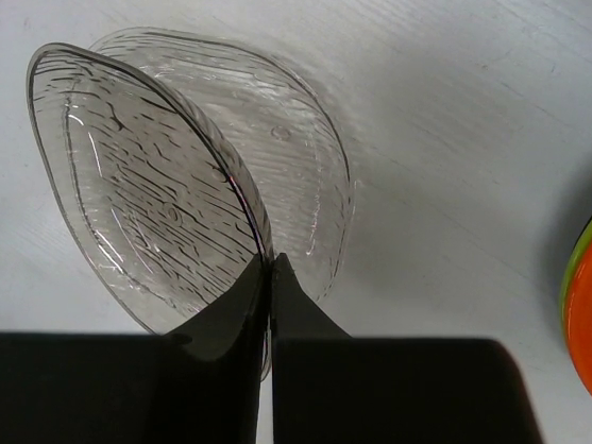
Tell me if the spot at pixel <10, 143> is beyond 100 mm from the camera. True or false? True
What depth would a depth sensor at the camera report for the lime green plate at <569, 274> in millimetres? 145
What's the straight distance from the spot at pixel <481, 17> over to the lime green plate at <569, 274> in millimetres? 94
